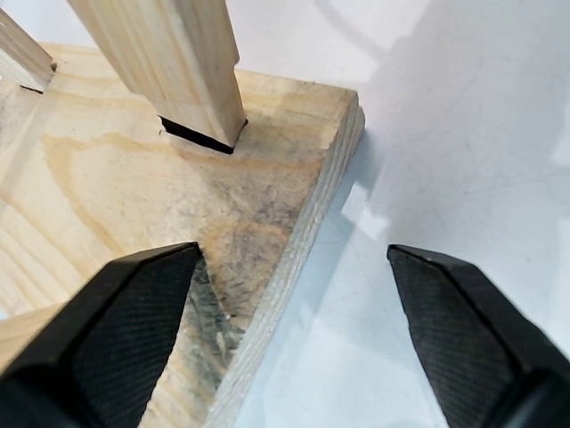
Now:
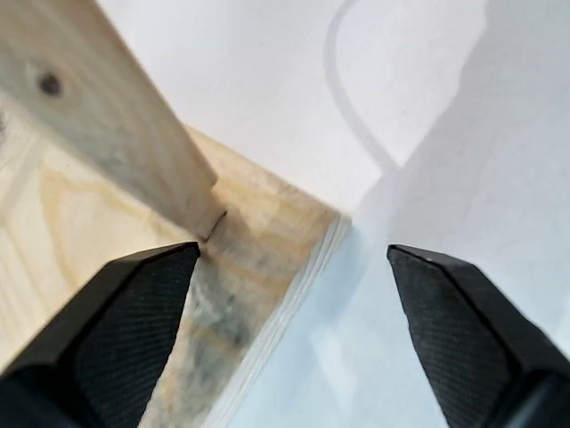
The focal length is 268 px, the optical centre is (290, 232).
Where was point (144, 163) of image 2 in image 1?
moved
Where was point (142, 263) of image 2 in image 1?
on the gripper
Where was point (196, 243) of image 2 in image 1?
on the gripper
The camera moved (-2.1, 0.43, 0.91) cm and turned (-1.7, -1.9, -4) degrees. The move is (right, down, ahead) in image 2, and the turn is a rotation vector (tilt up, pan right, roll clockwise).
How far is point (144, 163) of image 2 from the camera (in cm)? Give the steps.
Match in image 1: it moved, so can't triangulate
Estimated depth ~ 7.3 cm
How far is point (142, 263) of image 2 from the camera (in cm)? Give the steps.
Match in image 1: it moves with the camera, so can't triangulate
Estimated depth ~ 6.8 cm
